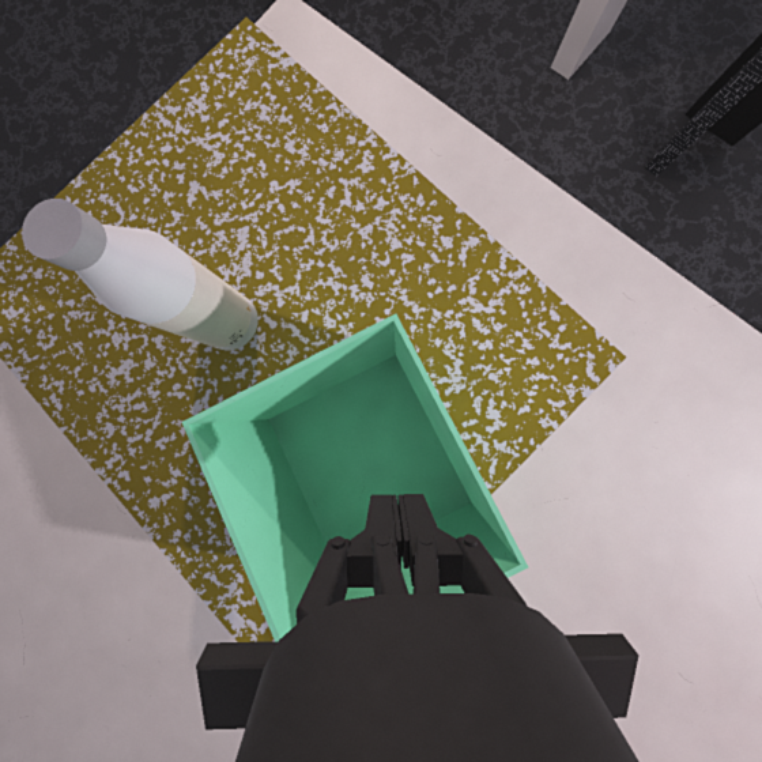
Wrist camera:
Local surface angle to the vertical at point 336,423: 90 deg
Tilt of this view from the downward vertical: 6 deg
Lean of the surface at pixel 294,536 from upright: 0 deg
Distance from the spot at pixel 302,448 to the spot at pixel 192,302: 14.9 cm
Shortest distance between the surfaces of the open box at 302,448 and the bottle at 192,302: 7.2 cm
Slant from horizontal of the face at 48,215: 0 deg
